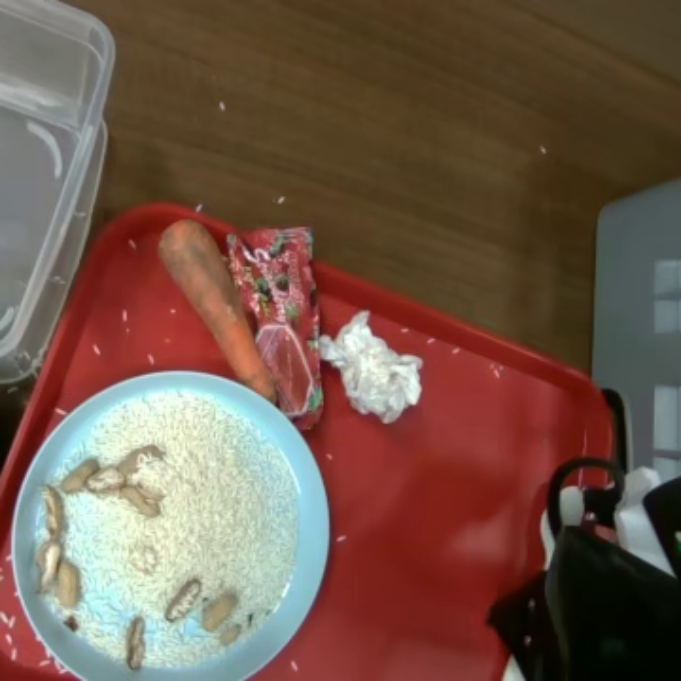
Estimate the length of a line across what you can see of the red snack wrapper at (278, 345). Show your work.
True size ≈ 12.1 cm
Opposite edges: (268, 229), (285, 415)
Size in pixels = √((285 − 268)² + (415 − 229)²) = 187 px
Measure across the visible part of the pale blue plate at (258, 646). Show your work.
True size ≈ 18.5 cm
Opposite edges: (14, 525), (328, 525)
Size in pixels = 328 − 14 = 314 px
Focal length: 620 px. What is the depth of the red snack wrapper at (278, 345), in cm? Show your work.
Distance = focal length × true size ÷ size in pixels = 620 × 12.1 ÷ 187 = 40.1 cm
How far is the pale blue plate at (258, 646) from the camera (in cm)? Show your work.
Distance = focal length × true size ÷ size in pixels = 620 × 18.5 ÷ 314 = 36.5 cm
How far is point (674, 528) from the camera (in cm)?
25.6
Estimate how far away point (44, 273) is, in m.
0.372
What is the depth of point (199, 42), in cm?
43.8
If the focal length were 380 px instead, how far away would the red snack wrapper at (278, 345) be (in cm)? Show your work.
Distance = focal length × true size ÷ size in pixels = 380 × 12.1 ÷ 187 = 24.6 cm
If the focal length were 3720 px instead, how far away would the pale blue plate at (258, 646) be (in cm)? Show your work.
Distance = focal length × true size ÷ size in pixels = 3720 × 18.5 ÷ 314 = 219.2 cm
